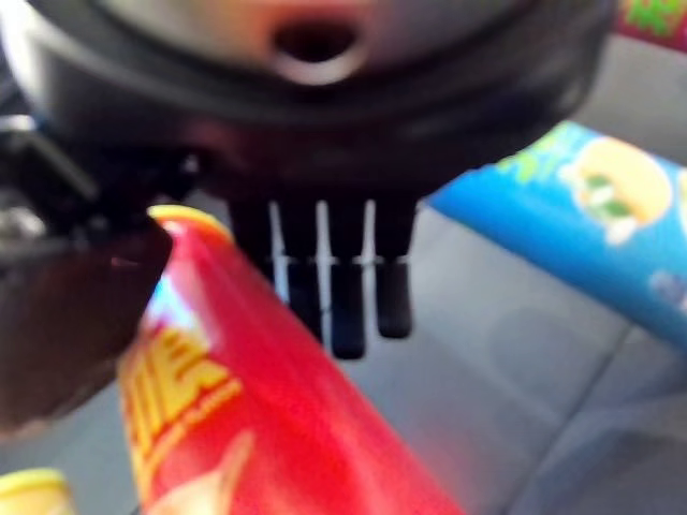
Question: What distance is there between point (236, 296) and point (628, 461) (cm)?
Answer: 25.2 cm

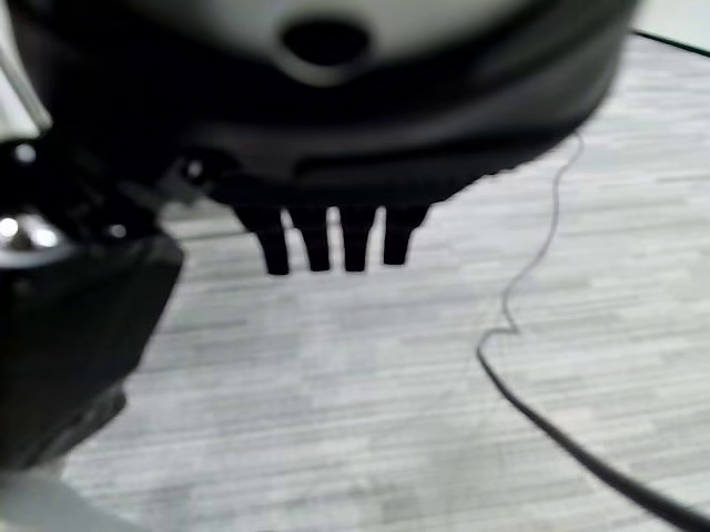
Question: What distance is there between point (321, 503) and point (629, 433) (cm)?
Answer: 57.0 cm

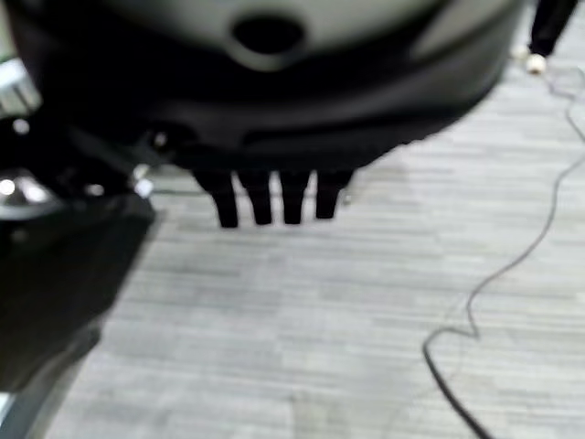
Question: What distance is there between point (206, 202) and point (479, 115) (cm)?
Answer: 131.1 cm

